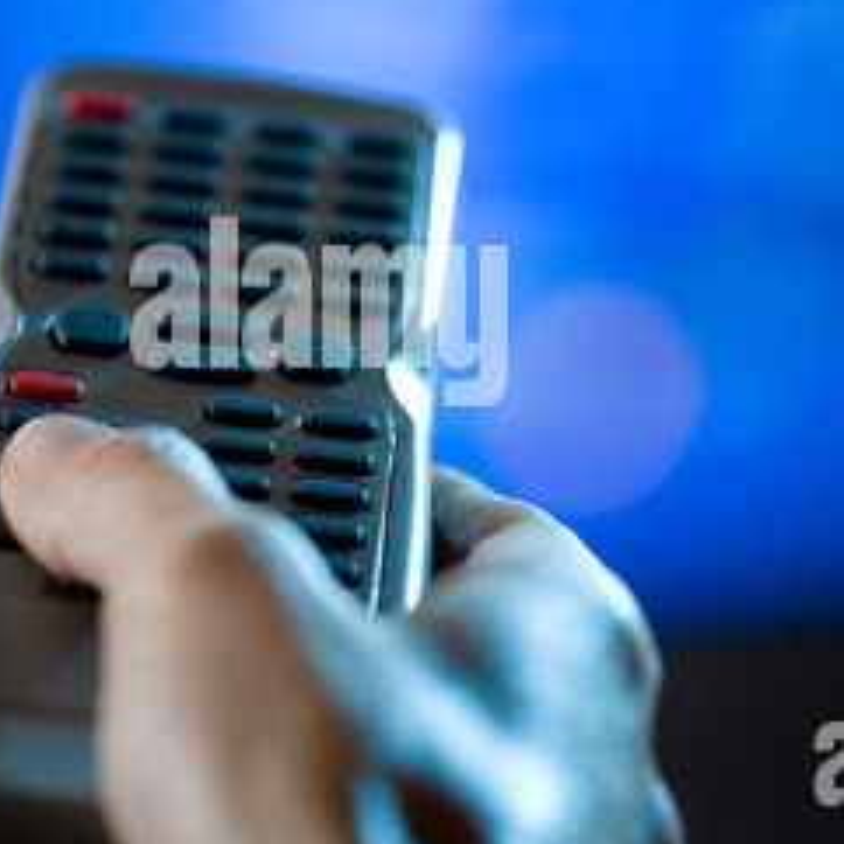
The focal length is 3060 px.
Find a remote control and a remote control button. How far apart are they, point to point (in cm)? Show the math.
Remote control: pixel (92, 348), depth ≈ 40.6 cm
Remote control button: pixel (204, 365), depth ≈ 40.5 cm
Difference in the image plane ≈ 1.5 cm
Depth difference = 40.6 − 40.5 = 0.1 cm
Distance = √(difference in the image plane² + depth difference²) = √(1.5² + 0.1²) = 1.5 cm
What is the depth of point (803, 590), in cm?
50.3
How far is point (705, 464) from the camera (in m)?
0.501
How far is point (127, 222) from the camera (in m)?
0.425
